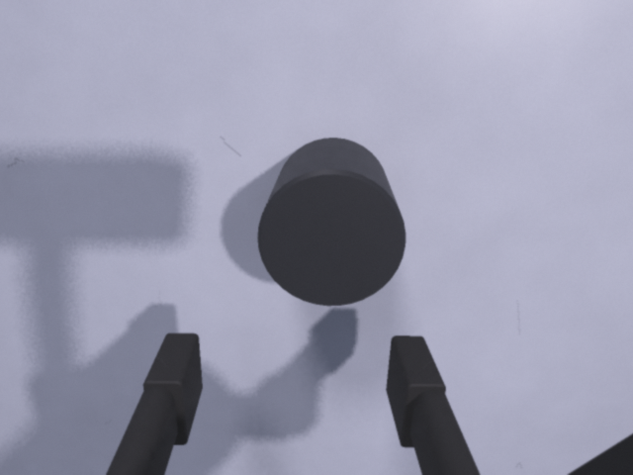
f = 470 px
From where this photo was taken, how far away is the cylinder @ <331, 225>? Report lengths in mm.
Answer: 134 millimeters
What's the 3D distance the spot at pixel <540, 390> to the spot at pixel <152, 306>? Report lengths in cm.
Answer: 17.8 centimeters
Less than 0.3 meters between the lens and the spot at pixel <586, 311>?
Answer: yes
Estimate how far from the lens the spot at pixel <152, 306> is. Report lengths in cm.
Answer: 20.7 centimeters
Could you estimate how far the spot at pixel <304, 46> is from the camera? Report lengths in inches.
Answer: 6.5 inches
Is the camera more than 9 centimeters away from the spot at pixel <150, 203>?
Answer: yes
